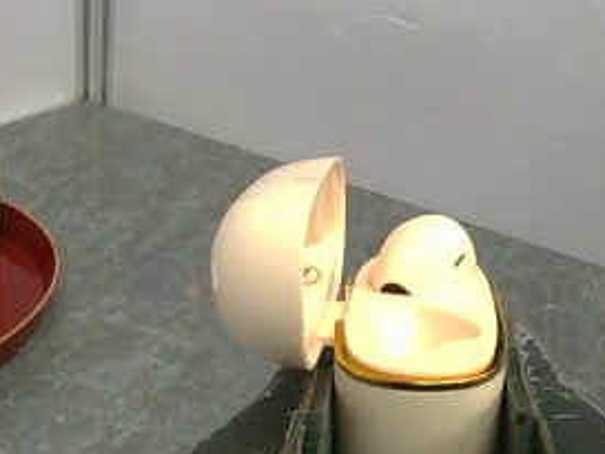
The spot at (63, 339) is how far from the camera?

608 mm

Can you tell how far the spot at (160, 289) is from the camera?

679 mm

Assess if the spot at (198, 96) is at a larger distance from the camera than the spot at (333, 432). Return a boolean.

true

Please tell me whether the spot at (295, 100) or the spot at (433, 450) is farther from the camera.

the spot at (295, 100)

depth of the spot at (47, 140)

909 mm

